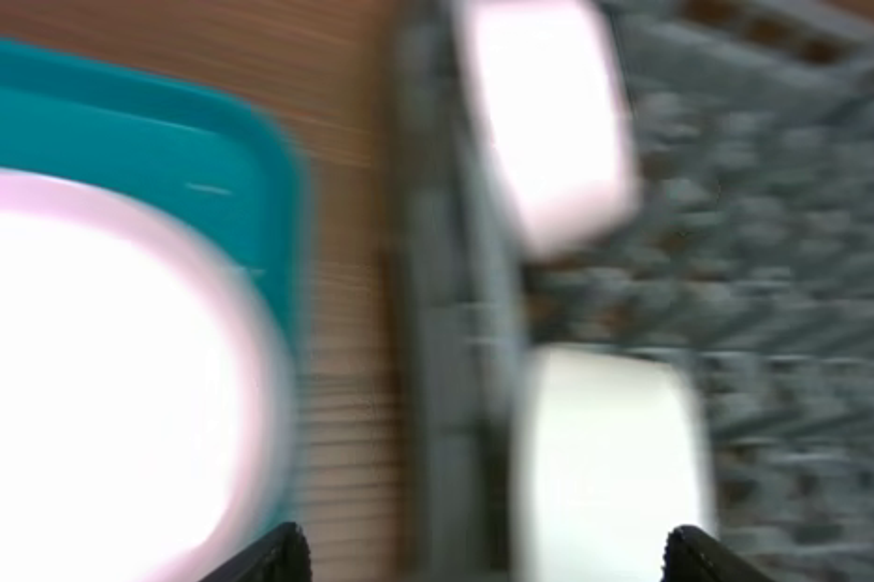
To reach the teal tray located at (6, 103), which vertical direction in the picture must the dish rack located at (841, 268) travel?
Up.
Is a 15 cm forward movement of the gripper going to undershoot the teal tray located at (6, 103) with the fingertips?
Yes.
State which way the teal tray located at (6, 103) must move sideways for it to be horizontally centred in the photo.
Right.
From the camera's view, is my hand to the right of the dish rack located at (841, 268)?
No.
Would moving the gripper ahead by 80 cm carry its fingertips past the dish rack located at (841, 268)?
Yes.
